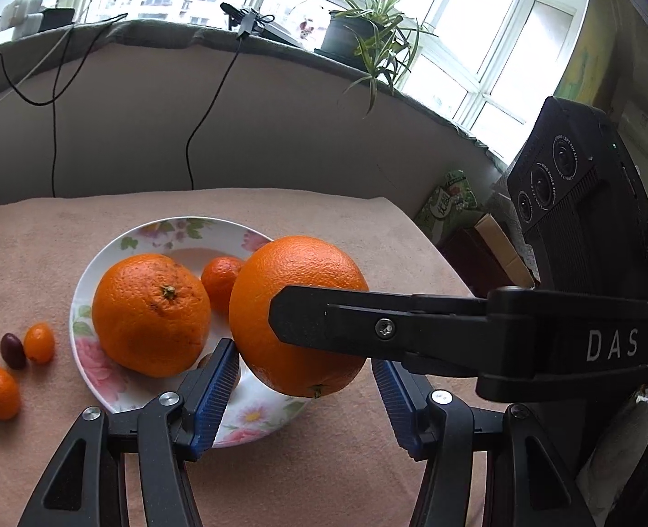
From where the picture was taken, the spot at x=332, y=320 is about 7.6 centimetres away.
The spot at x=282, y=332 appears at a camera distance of 8.5 centimetres.
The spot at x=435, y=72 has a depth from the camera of 133.9 centimetres.
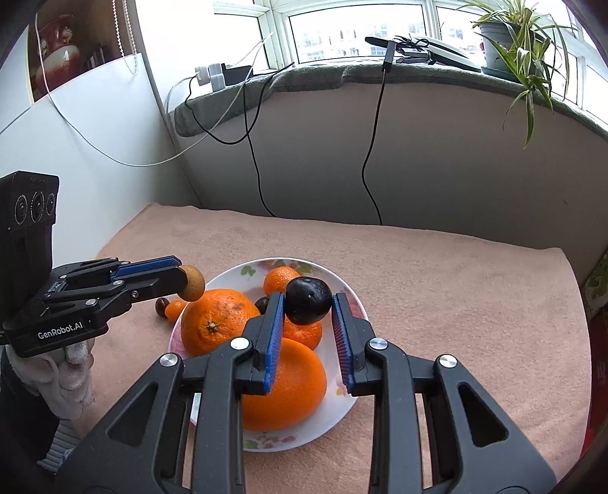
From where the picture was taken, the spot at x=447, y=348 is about 15.7 centimetres away.
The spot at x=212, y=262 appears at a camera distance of 29.2 centimetres.
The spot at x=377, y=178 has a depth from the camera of 37.5 centimetres.
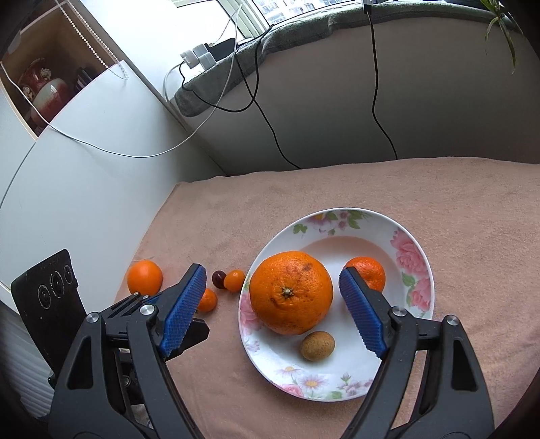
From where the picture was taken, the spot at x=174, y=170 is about 51.7 centimetres away.
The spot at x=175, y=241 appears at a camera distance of 37.5 centimetres.
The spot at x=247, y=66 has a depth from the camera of 31.4 centimetres.
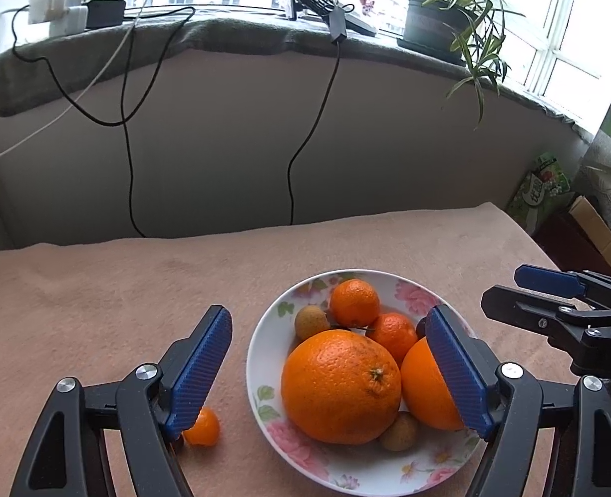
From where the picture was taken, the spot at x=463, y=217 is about 40.2 centimetres away.
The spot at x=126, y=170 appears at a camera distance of 34.3 centimetres.
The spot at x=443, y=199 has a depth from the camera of 61.2 centimetres.
